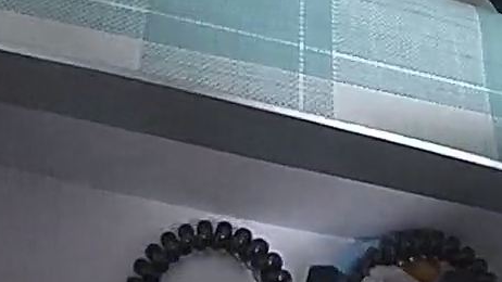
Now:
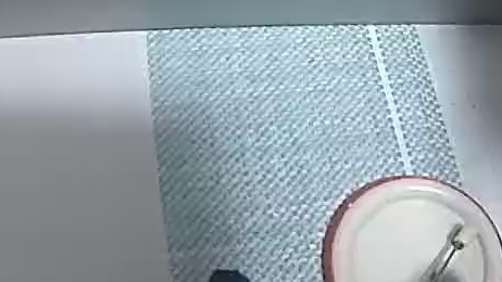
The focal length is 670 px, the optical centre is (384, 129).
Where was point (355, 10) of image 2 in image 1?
out of view
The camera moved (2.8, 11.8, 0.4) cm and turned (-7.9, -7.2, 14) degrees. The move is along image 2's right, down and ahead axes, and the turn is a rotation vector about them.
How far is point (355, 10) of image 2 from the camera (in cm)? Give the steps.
In image 1: out of view, so can't triangulate
Estimated depth ≈ 16.6 cm
